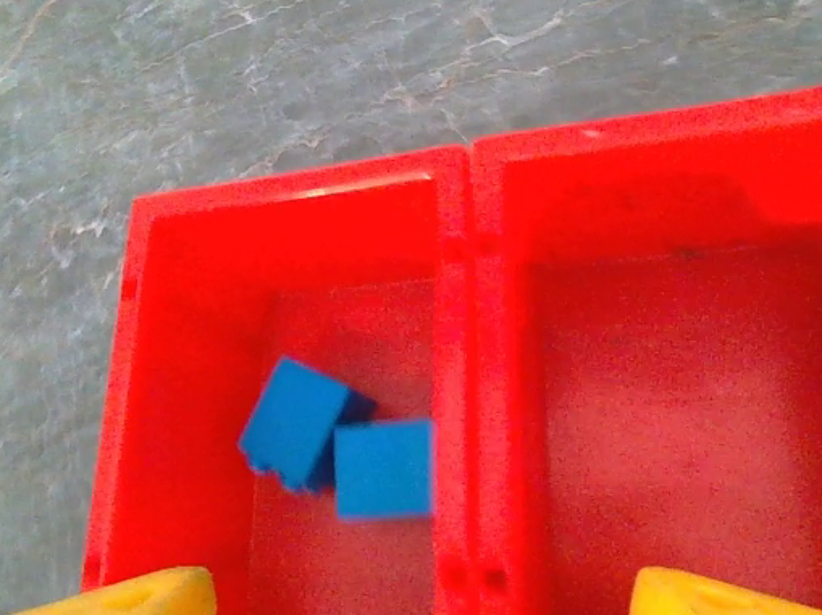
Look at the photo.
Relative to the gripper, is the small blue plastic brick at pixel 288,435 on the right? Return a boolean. False
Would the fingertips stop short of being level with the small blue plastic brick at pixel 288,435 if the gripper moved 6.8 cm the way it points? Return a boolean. True
